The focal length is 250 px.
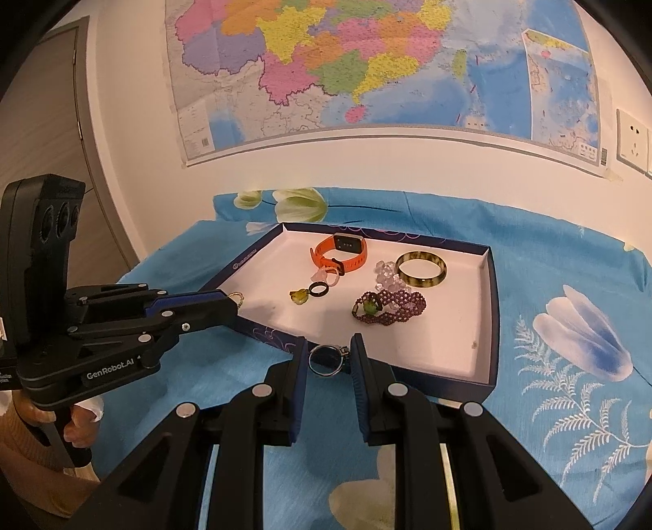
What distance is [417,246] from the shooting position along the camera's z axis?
293 millimetres

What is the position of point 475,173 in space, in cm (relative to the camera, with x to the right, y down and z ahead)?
(22.3, -16.3, 30.2)

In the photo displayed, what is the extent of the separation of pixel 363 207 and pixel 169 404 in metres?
0.385

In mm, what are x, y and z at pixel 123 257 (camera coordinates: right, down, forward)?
(-1078, -133, 994)

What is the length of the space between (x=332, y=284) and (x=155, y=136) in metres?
0.778

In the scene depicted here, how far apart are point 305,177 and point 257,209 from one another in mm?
132

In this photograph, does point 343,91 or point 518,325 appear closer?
point 518,325

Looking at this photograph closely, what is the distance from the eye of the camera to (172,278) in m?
0.350

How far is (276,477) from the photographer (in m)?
0.129

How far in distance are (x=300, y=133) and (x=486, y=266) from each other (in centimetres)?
37.0

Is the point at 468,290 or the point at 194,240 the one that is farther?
the point at 194,240

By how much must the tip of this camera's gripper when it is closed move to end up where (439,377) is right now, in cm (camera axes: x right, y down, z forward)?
(7.2, 2.5, 1.2)

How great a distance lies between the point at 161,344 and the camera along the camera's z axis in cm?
10.3

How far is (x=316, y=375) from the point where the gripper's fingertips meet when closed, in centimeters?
7.6

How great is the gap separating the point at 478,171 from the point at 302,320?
328 millimetres

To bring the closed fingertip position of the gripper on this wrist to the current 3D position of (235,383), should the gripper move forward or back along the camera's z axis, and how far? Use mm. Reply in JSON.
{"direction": "forward", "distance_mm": 65}

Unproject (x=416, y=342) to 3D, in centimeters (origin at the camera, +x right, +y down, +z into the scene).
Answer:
(7.7, 5.2, 20.3)

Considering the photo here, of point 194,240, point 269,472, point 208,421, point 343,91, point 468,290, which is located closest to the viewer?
point 208,421

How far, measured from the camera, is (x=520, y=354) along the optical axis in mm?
166

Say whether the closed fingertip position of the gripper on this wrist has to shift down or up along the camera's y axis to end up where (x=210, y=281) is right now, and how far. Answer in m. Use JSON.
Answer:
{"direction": "up", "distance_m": 0.037}

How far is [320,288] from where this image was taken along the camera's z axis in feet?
0.912

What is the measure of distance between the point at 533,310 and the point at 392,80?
0.355 metres

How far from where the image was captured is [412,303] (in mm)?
225

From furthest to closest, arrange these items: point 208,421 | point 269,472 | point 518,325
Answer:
point 518,325 → point 269,472 → point 208,421

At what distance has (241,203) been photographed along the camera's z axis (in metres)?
0.524

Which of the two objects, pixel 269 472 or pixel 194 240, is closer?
pixel 269 472

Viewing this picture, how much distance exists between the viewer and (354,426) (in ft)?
0.506
